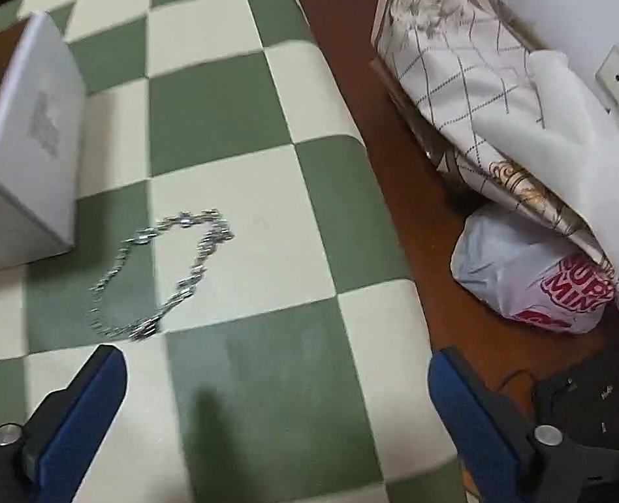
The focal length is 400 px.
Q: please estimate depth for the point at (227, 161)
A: 7.7 inches
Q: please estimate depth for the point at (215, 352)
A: 6.3 inches
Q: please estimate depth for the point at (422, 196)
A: 27.5 inches
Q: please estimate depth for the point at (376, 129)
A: 30.0 inches
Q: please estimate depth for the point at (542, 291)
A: 19.2 inches
